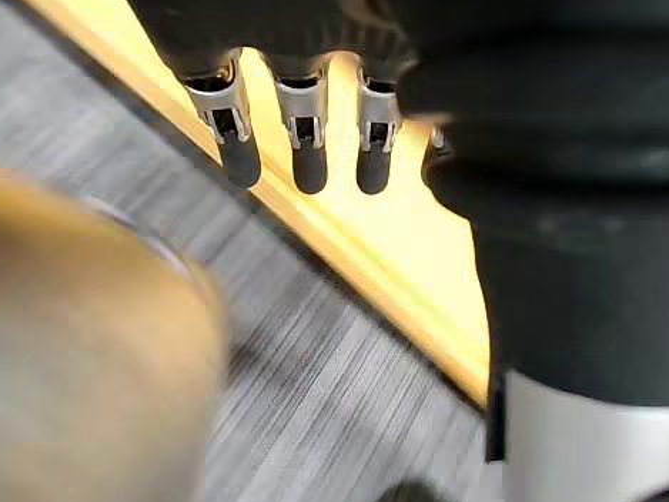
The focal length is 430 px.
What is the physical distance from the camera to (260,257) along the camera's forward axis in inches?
25.52

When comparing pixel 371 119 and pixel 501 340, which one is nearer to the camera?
pixel 501 340

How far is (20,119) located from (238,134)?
1.981 ft

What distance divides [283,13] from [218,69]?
46 millimetres

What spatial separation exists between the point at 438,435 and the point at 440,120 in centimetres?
70.8

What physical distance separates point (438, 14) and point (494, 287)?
3.8 cm

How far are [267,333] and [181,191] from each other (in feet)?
0.783

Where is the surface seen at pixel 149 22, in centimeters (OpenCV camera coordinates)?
(-3.9, -4.8, 9.4)

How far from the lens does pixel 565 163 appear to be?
49 millimetres

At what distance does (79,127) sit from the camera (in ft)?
2.026

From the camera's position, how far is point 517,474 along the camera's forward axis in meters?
0.067

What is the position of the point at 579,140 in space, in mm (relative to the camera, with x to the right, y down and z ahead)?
(28, -12, 48)

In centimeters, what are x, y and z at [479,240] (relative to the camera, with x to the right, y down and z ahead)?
(2.1, -0.1, 6.1)

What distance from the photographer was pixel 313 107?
0.157m

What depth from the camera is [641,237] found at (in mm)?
47

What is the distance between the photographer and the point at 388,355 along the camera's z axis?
2.231 ft

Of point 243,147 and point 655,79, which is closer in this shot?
point 655,79

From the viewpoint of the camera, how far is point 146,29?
0.322 ft

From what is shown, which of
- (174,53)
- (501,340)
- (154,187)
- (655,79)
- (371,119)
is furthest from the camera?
(154,187)

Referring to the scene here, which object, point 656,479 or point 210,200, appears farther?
point 210,200

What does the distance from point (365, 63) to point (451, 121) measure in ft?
0.219

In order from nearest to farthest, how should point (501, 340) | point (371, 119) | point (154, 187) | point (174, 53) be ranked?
point (501, 340) < point (174, 53) < point (371, 119) < point (154, 187)

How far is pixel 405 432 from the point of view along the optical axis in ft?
2.192
